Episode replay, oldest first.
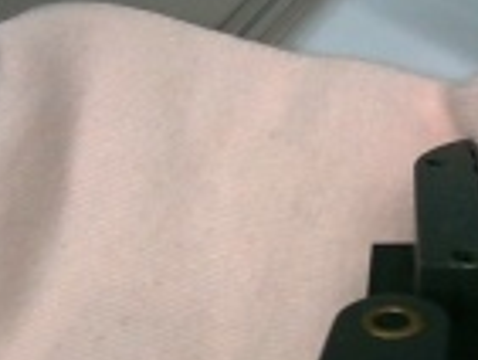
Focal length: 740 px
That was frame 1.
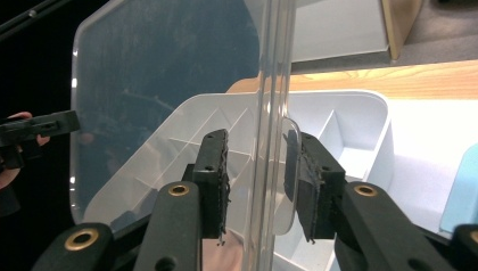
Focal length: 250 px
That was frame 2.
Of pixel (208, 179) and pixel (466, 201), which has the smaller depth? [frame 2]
pixel (208, 179)

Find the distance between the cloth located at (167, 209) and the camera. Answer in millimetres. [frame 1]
about 113 millimetres

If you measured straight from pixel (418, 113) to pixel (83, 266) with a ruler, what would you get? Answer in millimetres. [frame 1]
about 52 millimetres

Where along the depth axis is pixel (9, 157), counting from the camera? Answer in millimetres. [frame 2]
about 265 millimetres

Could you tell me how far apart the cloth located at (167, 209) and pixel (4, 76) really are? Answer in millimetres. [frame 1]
about 37 millimetres

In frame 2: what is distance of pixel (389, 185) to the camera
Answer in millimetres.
about 223 millimetres

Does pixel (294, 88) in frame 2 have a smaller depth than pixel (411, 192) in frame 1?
no

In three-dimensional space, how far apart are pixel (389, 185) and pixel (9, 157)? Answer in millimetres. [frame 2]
about 388 millimetres

